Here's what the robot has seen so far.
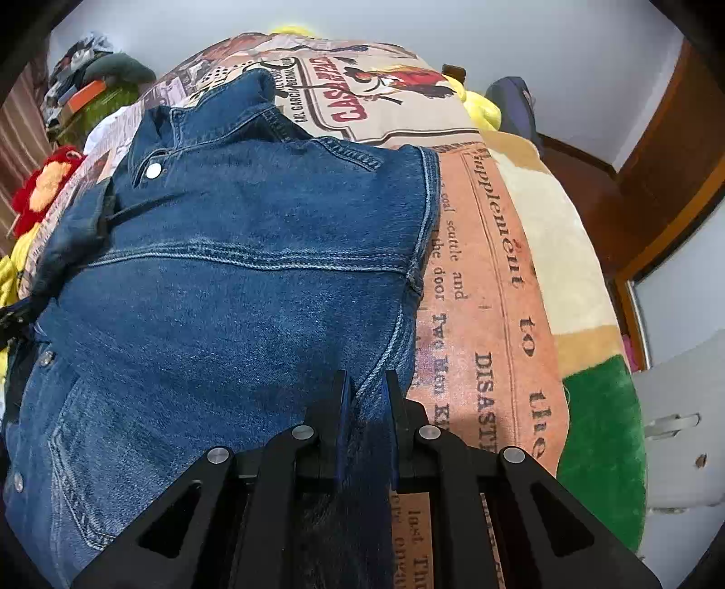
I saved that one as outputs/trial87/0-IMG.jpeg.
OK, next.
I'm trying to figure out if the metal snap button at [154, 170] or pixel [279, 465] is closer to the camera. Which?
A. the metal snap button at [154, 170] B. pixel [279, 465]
B. pixel [279, 465]

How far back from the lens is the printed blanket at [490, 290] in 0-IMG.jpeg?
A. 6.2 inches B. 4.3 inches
A. 6.2 inches

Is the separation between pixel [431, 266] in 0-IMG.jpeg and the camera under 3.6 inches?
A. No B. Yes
A. No

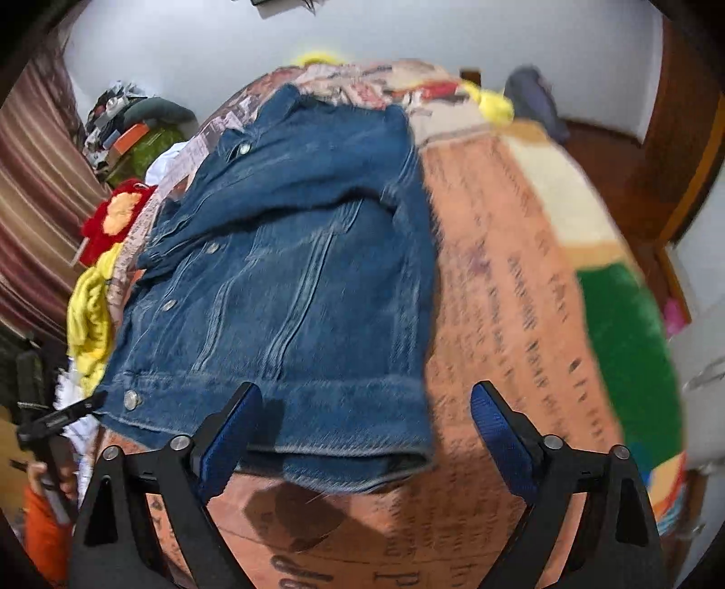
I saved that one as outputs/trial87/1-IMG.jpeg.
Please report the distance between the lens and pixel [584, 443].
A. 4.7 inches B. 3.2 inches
A. 4.7 inches

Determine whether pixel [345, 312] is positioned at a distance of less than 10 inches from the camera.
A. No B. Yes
B. Yes

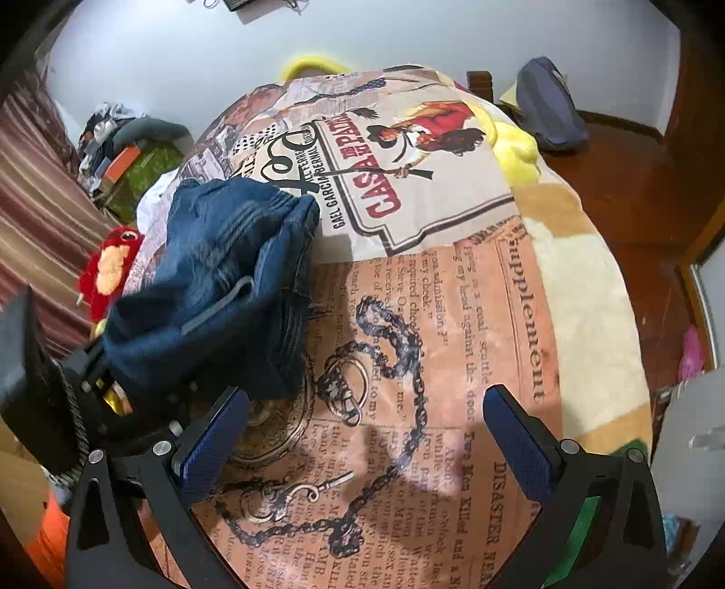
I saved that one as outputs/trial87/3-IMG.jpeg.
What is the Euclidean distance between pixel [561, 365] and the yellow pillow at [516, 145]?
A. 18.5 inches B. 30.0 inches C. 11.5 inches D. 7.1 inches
C. 11.5 inches

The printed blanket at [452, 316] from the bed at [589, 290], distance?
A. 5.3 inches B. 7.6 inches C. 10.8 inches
A. 5.3 inches

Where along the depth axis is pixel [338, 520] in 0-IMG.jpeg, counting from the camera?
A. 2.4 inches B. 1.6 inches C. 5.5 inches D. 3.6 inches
D. 3.6 inches

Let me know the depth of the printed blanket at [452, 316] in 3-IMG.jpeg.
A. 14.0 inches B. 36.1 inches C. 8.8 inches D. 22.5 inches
C. 8.8 inches

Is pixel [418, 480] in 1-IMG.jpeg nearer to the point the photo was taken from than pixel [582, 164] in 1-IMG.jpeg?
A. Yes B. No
A. Yes

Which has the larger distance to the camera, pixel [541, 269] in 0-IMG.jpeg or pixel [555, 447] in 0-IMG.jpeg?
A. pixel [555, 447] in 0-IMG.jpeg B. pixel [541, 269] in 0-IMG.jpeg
B. pixel [541, 269] in 0-IMG.jpeg

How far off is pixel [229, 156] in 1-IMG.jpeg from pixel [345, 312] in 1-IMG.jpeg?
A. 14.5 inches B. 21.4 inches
A. 14.5 inches

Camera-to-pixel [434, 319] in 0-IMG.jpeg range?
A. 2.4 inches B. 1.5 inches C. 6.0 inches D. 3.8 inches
C. 6.0 inches

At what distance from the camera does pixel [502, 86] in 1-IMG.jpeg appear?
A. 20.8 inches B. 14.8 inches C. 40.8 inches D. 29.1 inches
C. 40.8 inches

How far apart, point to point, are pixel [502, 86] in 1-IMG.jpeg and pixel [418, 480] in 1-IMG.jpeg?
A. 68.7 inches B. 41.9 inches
A. 68.7 inches

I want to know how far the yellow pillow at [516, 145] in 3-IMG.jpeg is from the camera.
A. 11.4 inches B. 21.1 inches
A. 11.4 inches

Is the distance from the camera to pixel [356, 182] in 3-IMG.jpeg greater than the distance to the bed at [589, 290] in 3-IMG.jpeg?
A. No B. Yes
B. Yes

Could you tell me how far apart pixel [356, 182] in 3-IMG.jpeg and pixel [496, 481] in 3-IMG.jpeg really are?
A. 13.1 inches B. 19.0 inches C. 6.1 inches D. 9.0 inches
A. 13.1 inches

